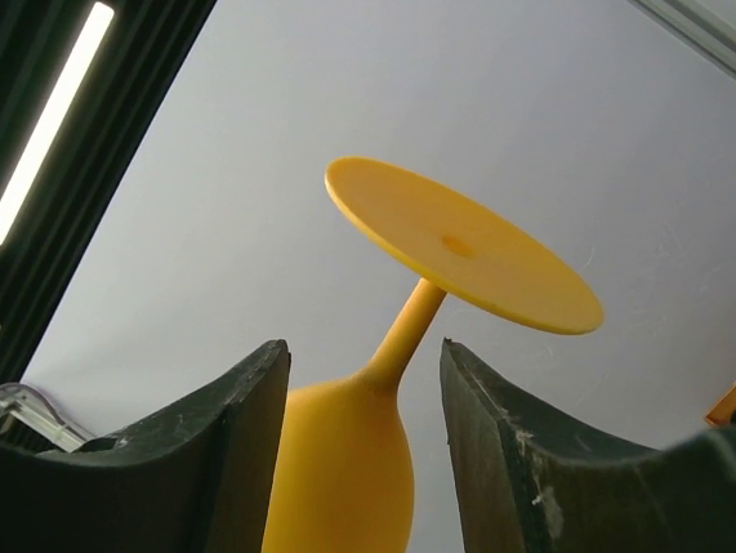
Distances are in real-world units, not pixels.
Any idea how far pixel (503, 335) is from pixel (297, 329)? 310 millimeters.
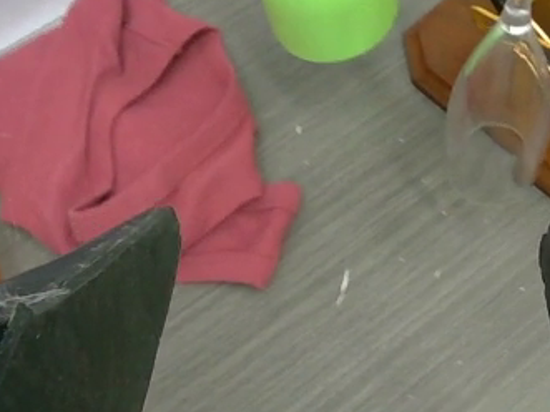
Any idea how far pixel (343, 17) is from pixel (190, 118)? 160 millimeters.
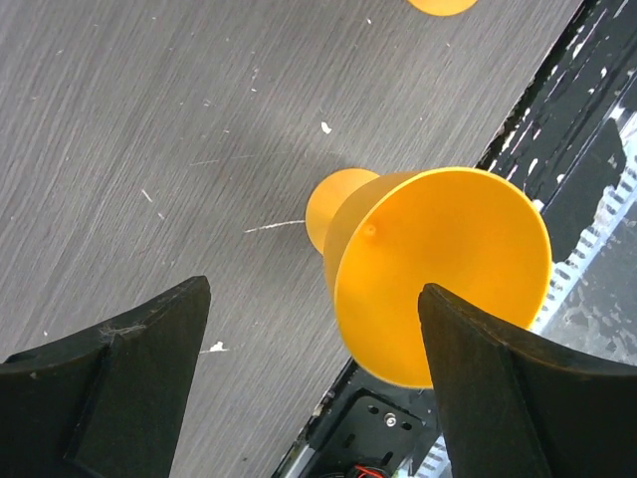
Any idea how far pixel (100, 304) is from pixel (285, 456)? 200 millimeters.
